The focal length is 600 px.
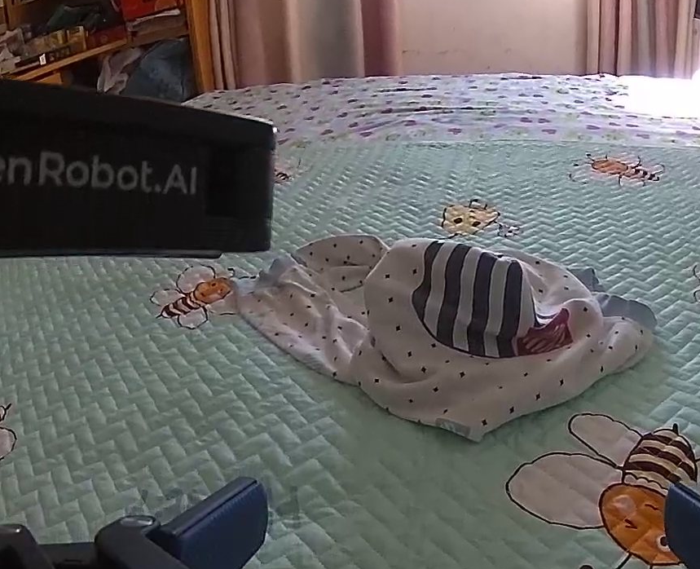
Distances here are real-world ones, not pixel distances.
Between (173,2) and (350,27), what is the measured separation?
0.75 m

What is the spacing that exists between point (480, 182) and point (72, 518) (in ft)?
2.27

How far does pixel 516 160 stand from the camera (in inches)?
36.94

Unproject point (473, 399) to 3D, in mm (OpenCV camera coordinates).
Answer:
(85, 80, 415)

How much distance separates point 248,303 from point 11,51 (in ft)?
7.22

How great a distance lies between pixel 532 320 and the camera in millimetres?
445

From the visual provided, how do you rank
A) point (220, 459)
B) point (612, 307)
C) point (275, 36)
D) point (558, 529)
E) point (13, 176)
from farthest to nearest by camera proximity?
point (275, 36) > point (612, 307) > point (220, 459) > point (558, 529) > point (13, 176)

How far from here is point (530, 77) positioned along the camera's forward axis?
63.66 inches

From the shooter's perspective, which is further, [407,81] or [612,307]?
[407,81]

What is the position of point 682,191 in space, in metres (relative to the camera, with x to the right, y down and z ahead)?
(0.470, -0.143, 0.778)

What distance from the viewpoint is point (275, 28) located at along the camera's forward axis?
2.41 metres

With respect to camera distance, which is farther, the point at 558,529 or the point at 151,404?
the point at 151,404

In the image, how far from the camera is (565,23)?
92.90 inches

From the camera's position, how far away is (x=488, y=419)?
15.94 inches

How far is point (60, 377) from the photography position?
0.55 m

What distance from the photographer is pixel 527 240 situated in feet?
2.23

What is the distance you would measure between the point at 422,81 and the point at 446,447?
1415 mm

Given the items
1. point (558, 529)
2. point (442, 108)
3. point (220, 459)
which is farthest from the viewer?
point (442, 108)

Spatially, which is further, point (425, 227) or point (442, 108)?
point (442, 108)

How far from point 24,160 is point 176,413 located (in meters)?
0.43

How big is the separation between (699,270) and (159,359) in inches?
22.09

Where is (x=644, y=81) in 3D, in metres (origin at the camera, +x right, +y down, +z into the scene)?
(0.812, -0.603, 1.530)

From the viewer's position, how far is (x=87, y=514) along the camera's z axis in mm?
390
